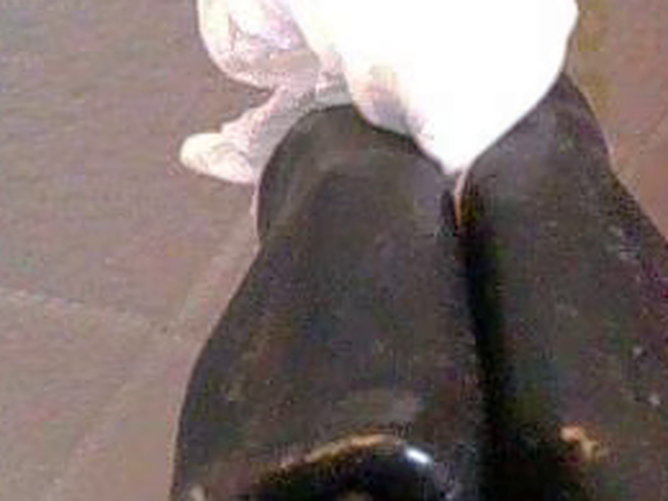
Along the viewing direction, how far away is the point at (x=307, y=111)? Use a full sentence.
The camera is separated from the point at (x=307, y=111) by 8 centimetres.

quick check: the point at (x=111, y=186) or the point at (x=569, y=281) closer to cam? Use a full sentence.
Comparing how far the point at (x=111, y=186) and the point at (x=569, y=281) are from the camera, the nearer is the point at (x=569, y=281).

How far is the point at (x=471, y=165) from me, looking through this camera? Tell me briefly.
The depth of the point at (x=471, y=165) is 7 centimetres.

